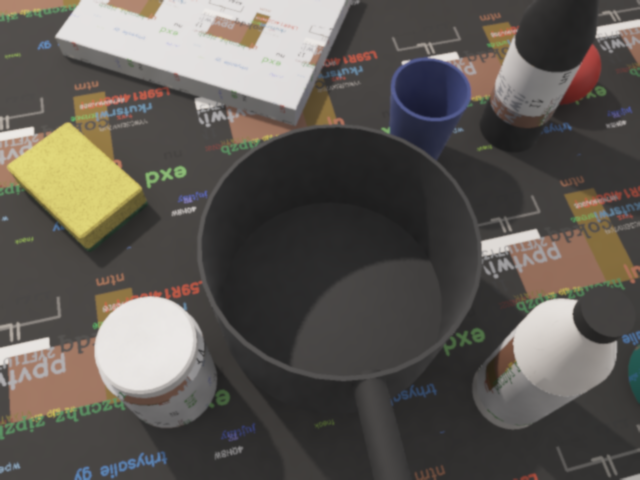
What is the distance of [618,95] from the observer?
669 millimetres

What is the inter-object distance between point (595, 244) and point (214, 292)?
346 millimetres

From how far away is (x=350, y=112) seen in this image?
2.127 ft

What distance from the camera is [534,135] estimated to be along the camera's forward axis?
61.3 centimetres

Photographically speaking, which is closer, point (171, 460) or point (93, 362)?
point (171, 460)

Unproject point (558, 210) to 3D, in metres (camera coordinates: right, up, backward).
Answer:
(0.223, 0.028, -0.605)

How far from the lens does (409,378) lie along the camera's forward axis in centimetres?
47.1

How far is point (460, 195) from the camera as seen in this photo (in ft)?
1.559

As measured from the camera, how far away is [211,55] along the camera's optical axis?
0.641 meters

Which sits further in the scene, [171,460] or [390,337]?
[390,337]

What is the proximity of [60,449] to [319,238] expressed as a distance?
0.882ft

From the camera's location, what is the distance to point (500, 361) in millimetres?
454

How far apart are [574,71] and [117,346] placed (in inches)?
16.49

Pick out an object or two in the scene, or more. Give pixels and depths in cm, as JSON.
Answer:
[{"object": "bottle", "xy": [552, 357], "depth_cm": 39.0}, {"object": "cup", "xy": [428, 99], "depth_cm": 59.4}]

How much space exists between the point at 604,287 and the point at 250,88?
0.385 m

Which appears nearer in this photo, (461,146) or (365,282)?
(365,282)

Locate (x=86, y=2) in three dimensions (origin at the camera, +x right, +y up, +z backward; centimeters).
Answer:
(-24.0, 24.4, -66.7)

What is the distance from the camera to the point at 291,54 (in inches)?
25.37
